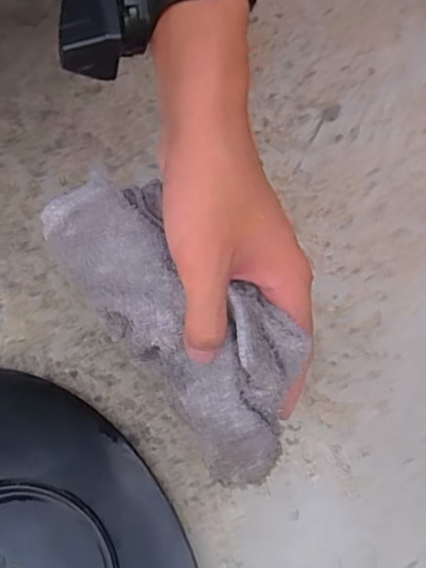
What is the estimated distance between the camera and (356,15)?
0.58 metres

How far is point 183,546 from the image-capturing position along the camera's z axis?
1.175 ft

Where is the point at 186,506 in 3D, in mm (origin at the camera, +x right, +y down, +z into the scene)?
(-19, 150, 380)

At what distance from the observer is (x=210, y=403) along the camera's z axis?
0.29 meters

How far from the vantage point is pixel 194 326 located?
27.8 centimetres

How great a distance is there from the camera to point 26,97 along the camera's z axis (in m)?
0.54

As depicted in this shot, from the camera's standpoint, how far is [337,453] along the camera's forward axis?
1.295 ft

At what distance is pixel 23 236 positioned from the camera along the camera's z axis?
1.568ft

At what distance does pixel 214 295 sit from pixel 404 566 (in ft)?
0.75

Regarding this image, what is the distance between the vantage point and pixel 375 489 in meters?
0.38

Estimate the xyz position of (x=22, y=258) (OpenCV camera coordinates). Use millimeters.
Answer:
(-155, -19, 467)

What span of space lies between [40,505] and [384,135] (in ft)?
1.33

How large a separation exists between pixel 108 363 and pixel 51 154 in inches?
8.10

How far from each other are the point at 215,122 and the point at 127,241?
0.08m

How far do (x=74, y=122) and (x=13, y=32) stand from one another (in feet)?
0.41

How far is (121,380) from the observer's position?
420 millimetres

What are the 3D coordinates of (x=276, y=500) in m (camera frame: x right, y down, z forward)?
(0.041, 0.146, 0.383)
